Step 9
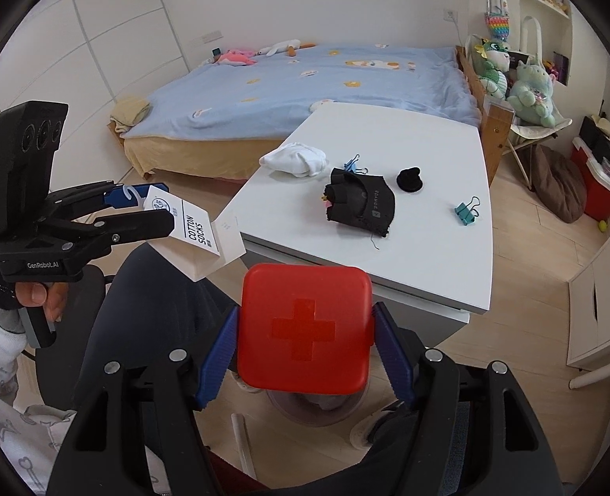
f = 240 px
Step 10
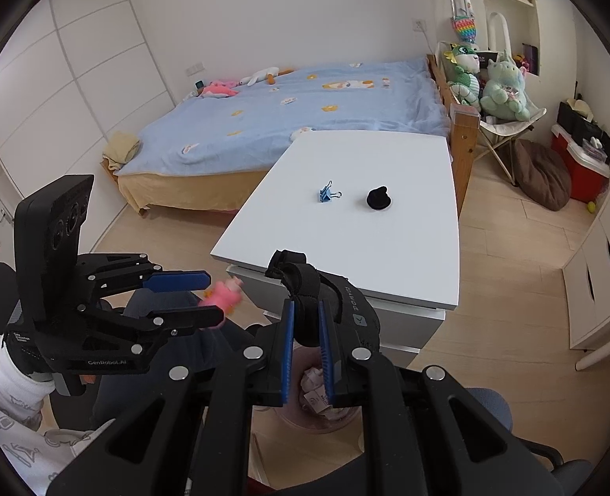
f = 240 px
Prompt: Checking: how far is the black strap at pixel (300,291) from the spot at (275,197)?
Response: 11.7 in.

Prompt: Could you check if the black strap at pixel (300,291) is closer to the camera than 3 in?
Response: No.

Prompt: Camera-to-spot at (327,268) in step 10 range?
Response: 11.4 in.

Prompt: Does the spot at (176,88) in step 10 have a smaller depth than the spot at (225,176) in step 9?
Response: No.

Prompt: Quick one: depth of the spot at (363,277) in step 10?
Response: 10.6 in.

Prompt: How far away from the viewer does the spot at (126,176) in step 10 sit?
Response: 44.4 in.

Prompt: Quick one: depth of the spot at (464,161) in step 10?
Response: 17.7 in.

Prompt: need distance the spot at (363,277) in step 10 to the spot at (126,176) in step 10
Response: 59.3 in.

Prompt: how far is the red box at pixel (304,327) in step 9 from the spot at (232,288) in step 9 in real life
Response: 30.9 in.

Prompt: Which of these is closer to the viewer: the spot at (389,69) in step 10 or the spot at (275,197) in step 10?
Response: The spot at (275,197) in step 10.

